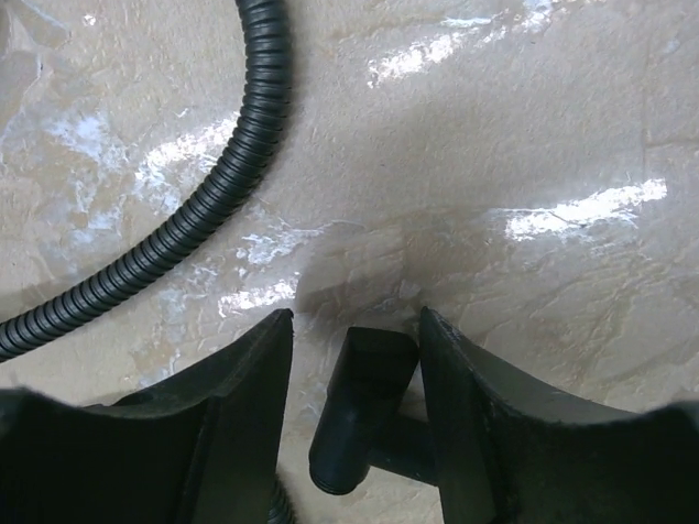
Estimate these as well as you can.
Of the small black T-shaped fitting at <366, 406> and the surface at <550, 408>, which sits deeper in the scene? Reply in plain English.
The small black T-shaped fitting at <366, 406> sits farther back.

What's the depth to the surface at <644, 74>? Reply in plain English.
0.116 meters or so.

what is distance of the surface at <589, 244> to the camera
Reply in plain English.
About 0.133 meters.

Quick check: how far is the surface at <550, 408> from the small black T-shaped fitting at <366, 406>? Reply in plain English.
Around 0.083 meters.

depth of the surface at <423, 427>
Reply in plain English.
Its depth is about 0.157 meters.

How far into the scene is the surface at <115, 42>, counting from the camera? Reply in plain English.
Around 0.141 meters.

